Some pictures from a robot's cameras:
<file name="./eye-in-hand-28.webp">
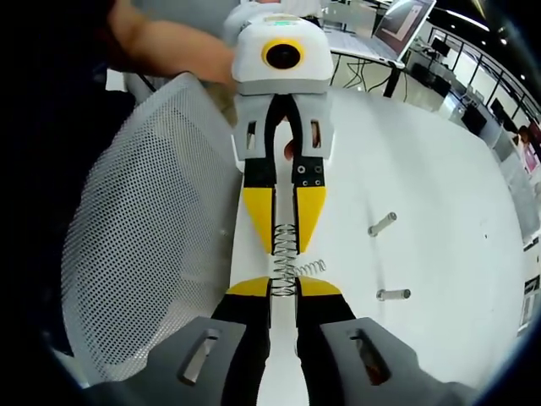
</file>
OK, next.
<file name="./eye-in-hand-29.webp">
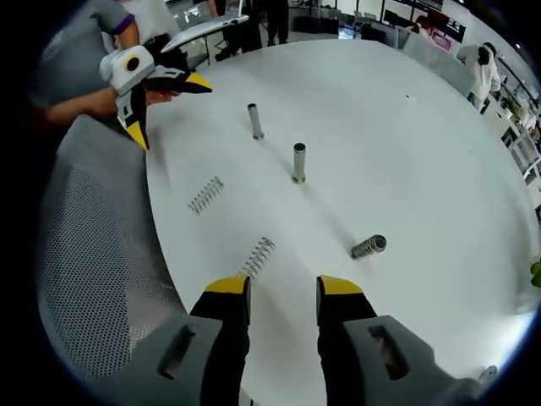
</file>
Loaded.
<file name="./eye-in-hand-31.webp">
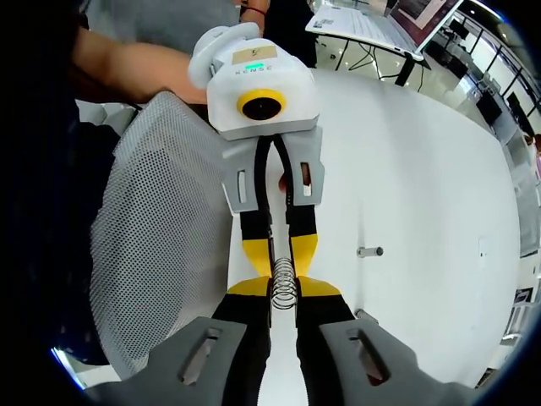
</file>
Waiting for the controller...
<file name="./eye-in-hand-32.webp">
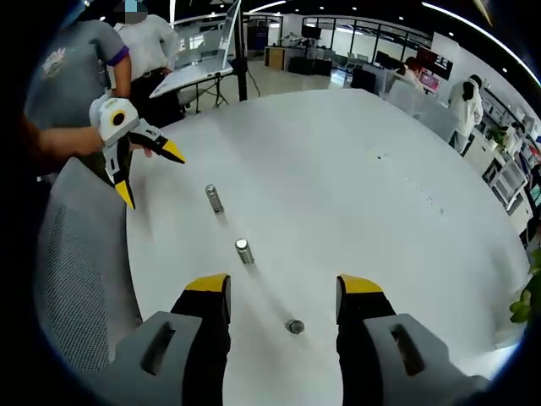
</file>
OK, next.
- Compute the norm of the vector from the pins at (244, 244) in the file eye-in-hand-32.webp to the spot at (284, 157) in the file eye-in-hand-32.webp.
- roughly 23.8 cm
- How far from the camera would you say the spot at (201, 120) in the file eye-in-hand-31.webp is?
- roughly 21.4 cm
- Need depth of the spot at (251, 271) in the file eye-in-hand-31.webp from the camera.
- roughly 23.9 cm
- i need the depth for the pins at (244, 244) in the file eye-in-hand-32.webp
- roughly 19.3 cm
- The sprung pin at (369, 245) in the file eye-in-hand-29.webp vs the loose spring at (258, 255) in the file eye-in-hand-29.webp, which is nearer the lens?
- the sprung pin
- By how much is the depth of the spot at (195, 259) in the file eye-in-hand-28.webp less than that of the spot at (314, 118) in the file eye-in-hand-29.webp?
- 5.4 cm
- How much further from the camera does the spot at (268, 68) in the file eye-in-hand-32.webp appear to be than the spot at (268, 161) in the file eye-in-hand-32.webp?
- roughly 365.8 cm
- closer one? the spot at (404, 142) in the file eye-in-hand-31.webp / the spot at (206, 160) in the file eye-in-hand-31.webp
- the spot at (206, 160) in the file eye-in-hand-31.webp
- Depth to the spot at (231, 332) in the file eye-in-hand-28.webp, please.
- roughly 5.0 cm
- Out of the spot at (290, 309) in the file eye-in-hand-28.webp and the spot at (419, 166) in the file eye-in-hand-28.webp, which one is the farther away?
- the spot at (419, 166) in the file eye-in-hand-28.webp
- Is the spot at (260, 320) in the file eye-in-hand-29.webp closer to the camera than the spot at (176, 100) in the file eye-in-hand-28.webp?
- yep
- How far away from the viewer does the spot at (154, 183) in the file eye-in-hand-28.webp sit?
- roughly 16.3 cm
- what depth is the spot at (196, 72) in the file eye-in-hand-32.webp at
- roughly 43.1 cm
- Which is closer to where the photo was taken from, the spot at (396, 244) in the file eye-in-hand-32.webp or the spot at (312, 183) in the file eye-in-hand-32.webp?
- the spot at (396, 244) in the file eye-in-hand-32.webp
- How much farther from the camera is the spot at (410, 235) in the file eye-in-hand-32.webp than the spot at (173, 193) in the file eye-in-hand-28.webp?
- 7.0 cm
